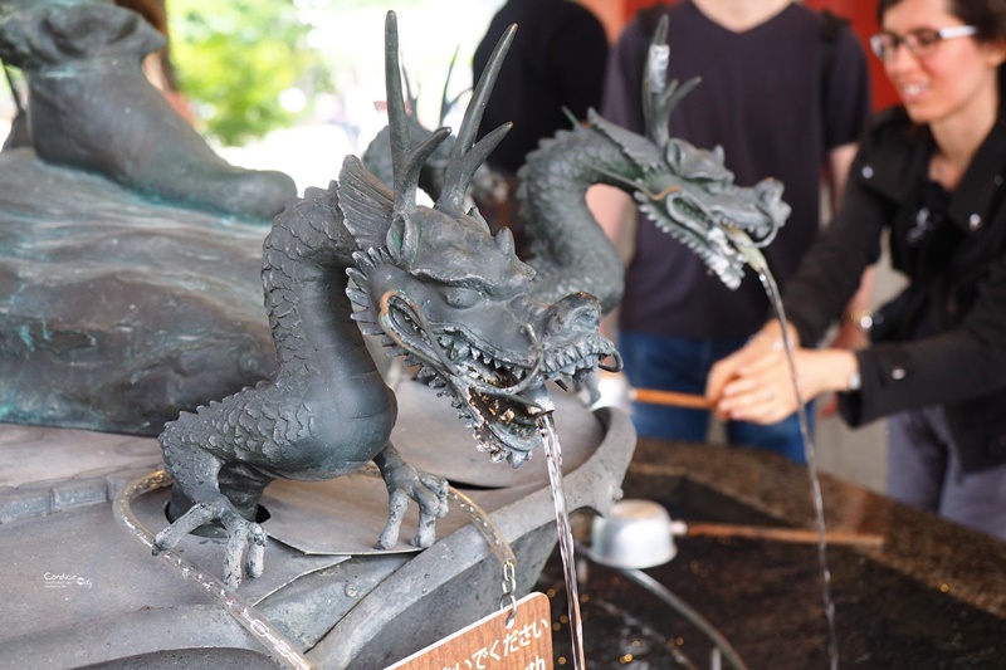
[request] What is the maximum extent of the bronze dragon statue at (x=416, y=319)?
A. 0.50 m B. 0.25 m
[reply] A
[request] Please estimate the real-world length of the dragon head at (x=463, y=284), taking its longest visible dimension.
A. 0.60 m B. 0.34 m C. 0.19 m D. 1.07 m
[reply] B
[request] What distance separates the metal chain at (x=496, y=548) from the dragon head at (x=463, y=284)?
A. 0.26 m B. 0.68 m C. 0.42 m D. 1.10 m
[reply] A
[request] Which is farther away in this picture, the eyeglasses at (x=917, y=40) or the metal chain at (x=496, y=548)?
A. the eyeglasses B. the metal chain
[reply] A
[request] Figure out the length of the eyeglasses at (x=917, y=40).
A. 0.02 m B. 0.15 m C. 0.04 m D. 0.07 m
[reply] B
